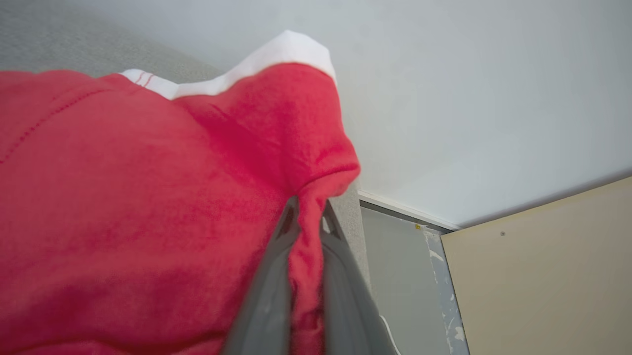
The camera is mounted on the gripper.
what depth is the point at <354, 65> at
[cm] 34.8
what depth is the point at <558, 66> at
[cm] 35.6
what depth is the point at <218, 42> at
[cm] 30.9
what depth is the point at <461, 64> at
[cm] 36.0
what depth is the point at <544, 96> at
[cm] 41.1
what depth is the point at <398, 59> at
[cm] 34.3
